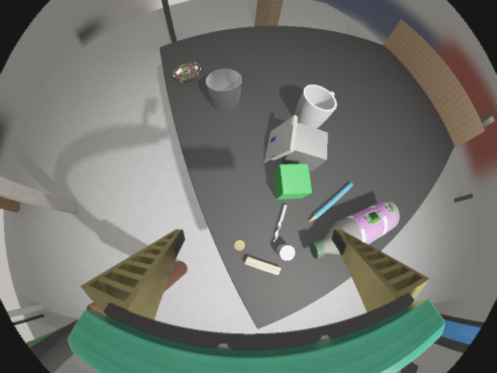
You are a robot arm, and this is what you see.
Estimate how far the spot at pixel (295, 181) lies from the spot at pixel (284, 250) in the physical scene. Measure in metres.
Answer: 0.114
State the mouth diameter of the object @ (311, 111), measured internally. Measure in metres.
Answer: 0.065
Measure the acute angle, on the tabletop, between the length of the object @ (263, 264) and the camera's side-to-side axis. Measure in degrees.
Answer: 22
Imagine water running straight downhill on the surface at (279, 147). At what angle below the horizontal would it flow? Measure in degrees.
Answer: 67
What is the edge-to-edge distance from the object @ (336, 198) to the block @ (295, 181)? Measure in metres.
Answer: 0.039
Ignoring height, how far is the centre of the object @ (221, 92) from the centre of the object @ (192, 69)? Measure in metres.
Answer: 0.149
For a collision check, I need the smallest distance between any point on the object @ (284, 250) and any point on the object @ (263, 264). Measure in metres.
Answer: 0.017
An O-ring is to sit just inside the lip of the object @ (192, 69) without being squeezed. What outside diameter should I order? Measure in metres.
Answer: 0.072
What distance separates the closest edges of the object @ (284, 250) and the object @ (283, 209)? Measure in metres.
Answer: 0.010
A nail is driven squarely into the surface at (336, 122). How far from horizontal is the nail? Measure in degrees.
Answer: 90
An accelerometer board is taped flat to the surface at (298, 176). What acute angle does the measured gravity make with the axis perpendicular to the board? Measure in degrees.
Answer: 0
